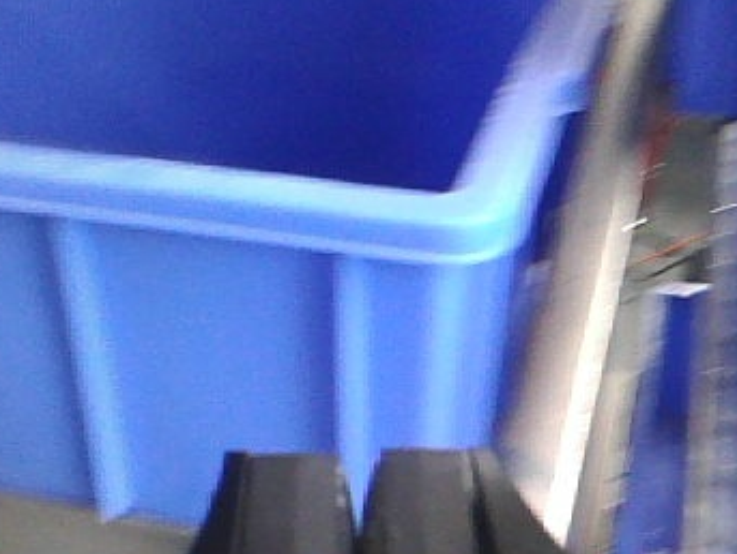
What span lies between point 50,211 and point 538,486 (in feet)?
0.708

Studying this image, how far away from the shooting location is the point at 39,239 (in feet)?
1.136

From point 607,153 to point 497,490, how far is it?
0.618 metres

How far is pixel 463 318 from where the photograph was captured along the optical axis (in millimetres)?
337

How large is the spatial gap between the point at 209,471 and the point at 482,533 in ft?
0.988

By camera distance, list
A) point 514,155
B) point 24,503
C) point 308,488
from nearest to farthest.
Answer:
1. point 308,488
2. point 514,155
3. point 24,503

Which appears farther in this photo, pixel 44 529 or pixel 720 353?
pixel 720 353

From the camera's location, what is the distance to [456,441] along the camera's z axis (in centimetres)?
36.9

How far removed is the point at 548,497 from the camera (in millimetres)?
415

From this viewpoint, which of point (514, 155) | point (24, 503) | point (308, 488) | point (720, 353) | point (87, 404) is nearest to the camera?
point (308, 488)

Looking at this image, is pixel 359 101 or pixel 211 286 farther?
pixel 359 101

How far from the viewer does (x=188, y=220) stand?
1.052 feet

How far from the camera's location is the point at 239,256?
13.00 inches

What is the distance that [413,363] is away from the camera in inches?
13.40

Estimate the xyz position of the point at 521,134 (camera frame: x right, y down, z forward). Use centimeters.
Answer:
(5.0, -4.7, 35.1)

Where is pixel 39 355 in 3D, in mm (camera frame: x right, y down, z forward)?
(-118, 28, 381)

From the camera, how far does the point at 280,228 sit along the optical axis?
31.5 centimetres

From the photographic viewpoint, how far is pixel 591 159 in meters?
0.689

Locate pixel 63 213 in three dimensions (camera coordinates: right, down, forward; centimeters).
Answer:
(-9.5, -2.0, 33.0)

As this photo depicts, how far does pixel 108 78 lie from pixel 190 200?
403 millimetres

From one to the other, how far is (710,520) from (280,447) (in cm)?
18.1

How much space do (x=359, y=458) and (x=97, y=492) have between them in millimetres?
121

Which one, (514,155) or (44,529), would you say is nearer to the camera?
(514,155)
